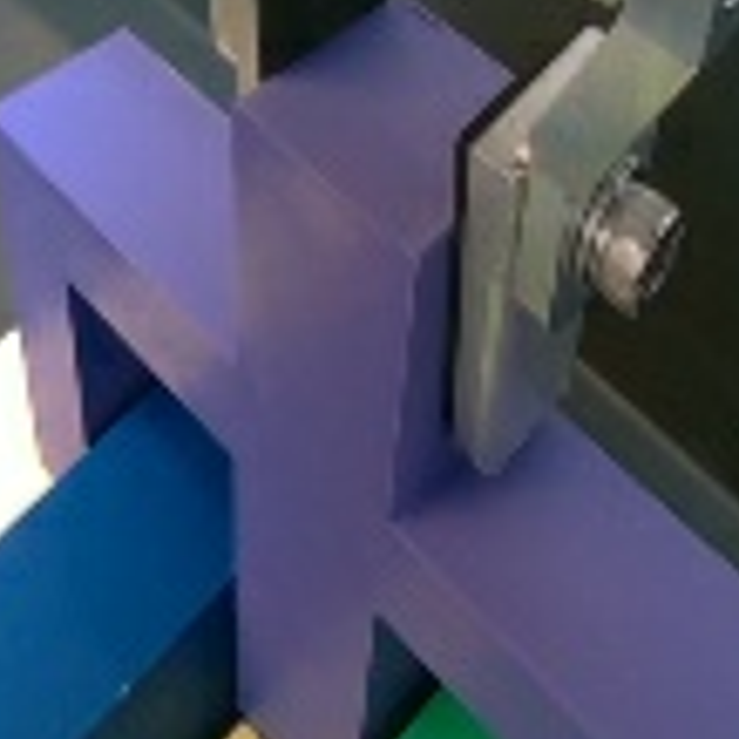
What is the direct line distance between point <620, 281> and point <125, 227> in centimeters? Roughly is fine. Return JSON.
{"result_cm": 9}
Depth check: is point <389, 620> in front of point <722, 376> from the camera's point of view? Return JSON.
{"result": true}
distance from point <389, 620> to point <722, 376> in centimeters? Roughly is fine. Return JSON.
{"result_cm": 15}
